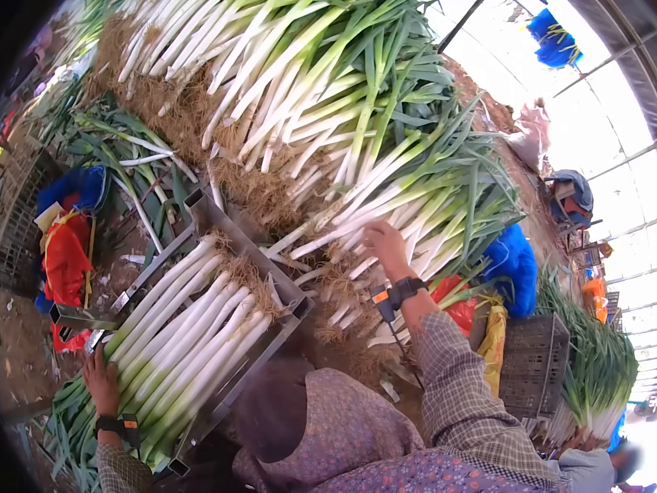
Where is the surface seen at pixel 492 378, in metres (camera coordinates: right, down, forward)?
(0.590, 0.478, 0.686)

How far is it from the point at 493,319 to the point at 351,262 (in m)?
0.741

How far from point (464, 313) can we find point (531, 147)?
1641mm

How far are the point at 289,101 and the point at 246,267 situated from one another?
0.370m

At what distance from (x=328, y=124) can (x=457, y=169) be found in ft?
1.342

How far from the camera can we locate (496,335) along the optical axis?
796mm

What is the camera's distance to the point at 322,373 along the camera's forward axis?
1.135 feet

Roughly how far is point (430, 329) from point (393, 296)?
99 mm

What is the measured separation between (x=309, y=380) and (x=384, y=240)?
29.4cm

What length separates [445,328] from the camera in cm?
34.1

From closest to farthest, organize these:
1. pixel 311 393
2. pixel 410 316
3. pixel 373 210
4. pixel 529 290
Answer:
pixel 311 393
pixel 410 316
pixel 373 210
pixel 529 290

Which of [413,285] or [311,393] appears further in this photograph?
[413,285]

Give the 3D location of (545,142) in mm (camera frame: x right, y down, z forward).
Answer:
(1734, -906, 1361)

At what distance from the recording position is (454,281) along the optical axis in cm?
88.6

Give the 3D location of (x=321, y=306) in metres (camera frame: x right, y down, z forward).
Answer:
(-0.022, 0.168, 0.693)

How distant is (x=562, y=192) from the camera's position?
4.323ft

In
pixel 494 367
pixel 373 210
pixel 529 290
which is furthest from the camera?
pixel 529 290

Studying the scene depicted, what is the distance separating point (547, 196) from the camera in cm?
166.8

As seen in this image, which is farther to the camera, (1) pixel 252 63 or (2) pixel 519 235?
(2) pixel 519 235

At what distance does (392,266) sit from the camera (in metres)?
0.449

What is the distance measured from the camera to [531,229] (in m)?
1.361

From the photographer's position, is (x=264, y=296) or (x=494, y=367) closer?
(x=264, y=296)

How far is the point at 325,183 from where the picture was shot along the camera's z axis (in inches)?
26.11
